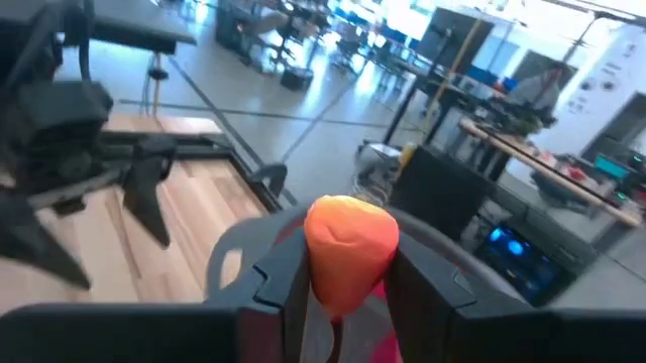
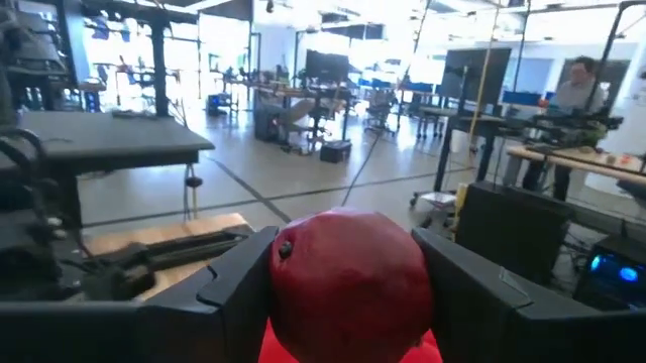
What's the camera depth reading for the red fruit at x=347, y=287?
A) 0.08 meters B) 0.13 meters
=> A) 0.08 meters
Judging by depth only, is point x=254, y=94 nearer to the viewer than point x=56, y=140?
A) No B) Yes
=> A) No
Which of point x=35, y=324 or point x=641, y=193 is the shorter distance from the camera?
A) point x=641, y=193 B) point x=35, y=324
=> B) point x=35, y=324
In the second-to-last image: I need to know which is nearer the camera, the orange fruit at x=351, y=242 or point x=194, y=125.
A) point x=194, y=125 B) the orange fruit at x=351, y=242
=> B) the orange fruit at x=351, y=242
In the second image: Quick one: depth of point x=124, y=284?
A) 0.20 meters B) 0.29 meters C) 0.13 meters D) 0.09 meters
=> B) 0.29 meters
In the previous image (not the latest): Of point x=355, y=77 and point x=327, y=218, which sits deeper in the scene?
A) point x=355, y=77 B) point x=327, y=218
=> A) point x=355, y=77
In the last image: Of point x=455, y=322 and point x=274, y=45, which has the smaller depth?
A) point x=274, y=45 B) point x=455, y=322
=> B) point x=455, y=322
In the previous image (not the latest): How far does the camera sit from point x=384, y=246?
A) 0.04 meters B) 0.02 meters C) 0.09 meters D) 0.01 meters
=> C) 0.09 meters
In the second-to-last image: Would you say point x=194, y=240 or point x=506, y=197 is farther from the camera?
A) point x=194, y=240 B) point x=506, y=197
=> B) point x=506, y=197
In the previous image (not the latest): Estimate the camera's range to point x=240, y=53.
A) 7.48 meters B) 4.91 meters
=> B) 4.91 meters
